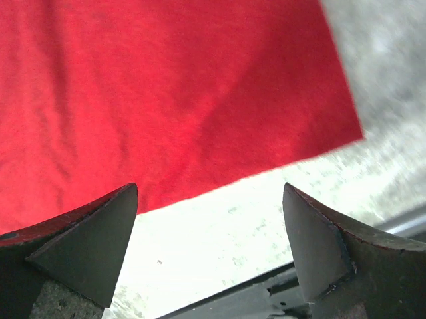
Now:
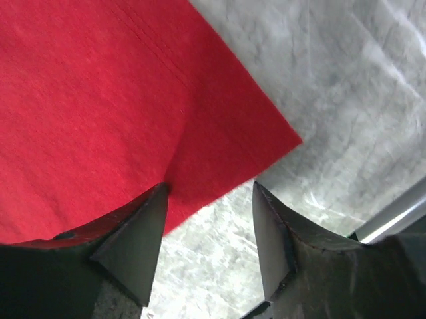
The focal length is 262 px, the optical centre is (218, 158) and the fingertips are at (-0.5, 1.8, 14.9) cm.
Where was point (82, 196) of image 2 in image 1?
[152, 138]
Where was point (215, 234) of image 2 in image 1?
[255, 200]
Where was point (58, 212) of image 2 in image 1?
[124, 147]
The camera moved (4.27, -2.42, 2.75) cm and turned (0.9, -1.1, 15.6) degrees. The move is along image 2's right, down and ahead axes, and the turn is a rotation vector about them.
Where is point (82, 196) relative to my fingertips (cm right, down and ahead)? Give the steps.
In image 1: (152, 138)
Lens distortion: small
Without the rotation = (152, 138) rotated by (-0.9, 1.1, -15.6) degrees = (155, 160)
Disparity in x = 155 - 82 = 73 px
Pixels from centre = 155 - 218 = -63 px
Depth = (focal length * move right - pixels from centre * move ahead) / disparity = (262 * 4.27 - (-63) * 2.75) / 73 = (1118.74 - (-173.25)) / 73 = 1291.99 / 73 = 17.7 cm
Right of the camera = (x - centre x) * depth / focal length = (82 - 218) * 17.7 / 262 = -9.2 cm
Down from the camera = (y - centre y) * depth / focal length = (196 - 158) * 17.7 / 262 = 2.6 cm
From the fingertips = (right, down, depth) - fingertips = (-9.2, 2.6, 17.7) - (-0.5, 1.8, 14.9) = (-8.7, 0.8, 2.8) cm
Would the fingertips close on that exact spot? no
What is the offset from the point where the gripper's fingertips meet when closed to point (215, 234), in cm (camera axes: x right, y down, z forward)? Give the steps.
In image 1: (255, 200)
Lens distortion: small
Without the rotation = (255, 200) rotated by (-0.9, 1.1, -15.6) degrees = (271, 192)
Disparity in x = 271 - 215 = 56 px
Pixels from centre = 271 - 218 = 53 px
Depth = (focal length * move right - pixels from centre * move ahead) / disparity = (262 * 4.27 - 53 * 2.75) / 56 = (1118.74 - 145.75) / 56 = 972.99 / 56 = 17.4 cm
Right of the camera = (x - centre x) * depth / focal length = (215 - 218) * 17.4 / 262 = -0.2 cm
Down from the camera = (y - centre y) * depth / focal length = (234 - 158) * 17.4 / 262 = 5.0 cm
From the fingertips = (right, down, depth) - fingertips = (-0.2, 5.0, 17.4) - (-0.5, 1.8, 14.9) = (0.3, 3.2, 2.5) cm
Would the fingertips close on that exact spot? no
